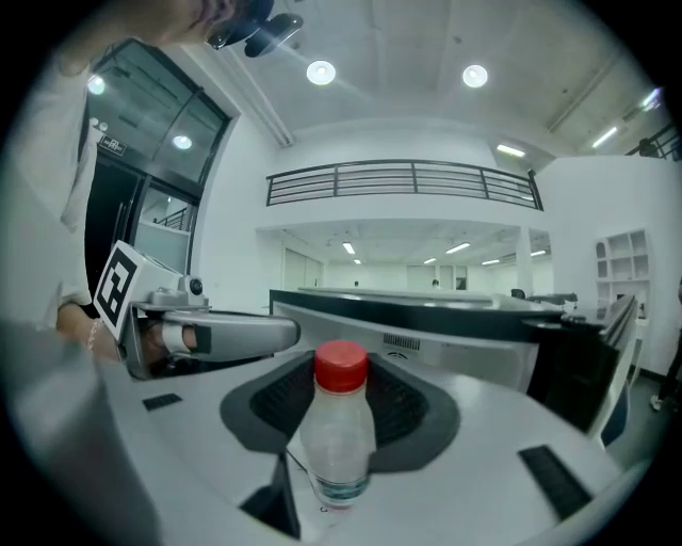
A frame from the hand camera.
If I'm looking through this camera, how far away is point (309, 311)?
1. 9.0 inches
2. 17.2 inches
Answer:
1
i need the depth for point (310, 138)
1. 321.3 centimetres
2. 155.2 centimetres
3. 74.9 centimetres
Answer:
1
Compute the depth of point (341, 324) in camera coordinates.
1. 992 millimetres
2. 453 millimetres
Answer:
2
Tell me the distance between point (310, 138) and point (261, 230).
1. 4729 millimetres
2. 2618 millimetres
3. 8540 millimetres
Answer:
2
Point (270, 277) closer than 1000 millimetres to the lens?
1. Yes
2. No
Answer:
2
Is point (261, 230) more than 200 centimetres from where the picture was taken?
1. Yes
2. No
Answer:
1
